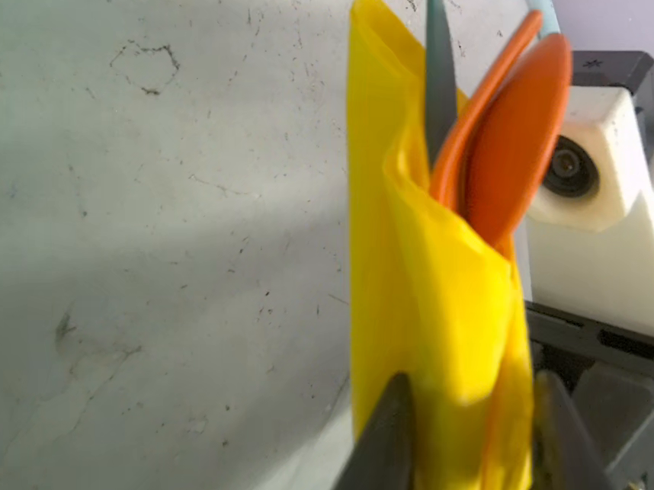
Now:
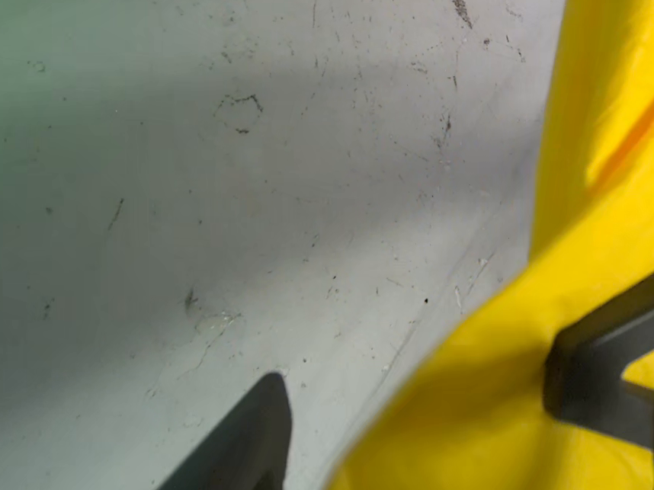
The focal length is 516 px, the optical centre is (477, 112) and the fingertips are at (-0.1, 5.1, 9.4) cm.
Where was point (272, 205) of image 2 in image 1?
[188, 195]
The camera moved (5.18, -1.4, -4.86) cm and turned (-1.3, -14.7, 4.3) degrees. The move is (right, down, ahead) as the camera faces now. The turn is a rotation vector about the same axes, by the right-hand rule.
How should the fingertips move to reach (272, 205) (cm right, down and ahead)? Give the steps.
Same point in image 1: (188, 195)
Lens distortion: small
With the camera's turn undone = (188, 195) rotated by (1.3, 14.7, -4.3) degrees = (349, 190)
Shift in x = 349 − 272 = 77 px
Pixels from centre = 349 − 477 = -128 px
Depth = (focal length × move right − pixels from centre × move ahead) / shift = (516 × 5.18 − (-128) × (-4.86)) / 77 = (2672.88 − 622.08) / 77 = 2050.8 / 77 = 26.6 cm
Right of the camera ≈ -10.6 cm
Down from the camera ≈ 4.5 cm
From the fingertips = (right, down, depth) − fingertips = (-10.6, 4.5, 26.6) − (-0.1, 5.1, 9.4) = (-10.5, -0.6, 17.2) cm
Would the fingertips close on that exact spot? no
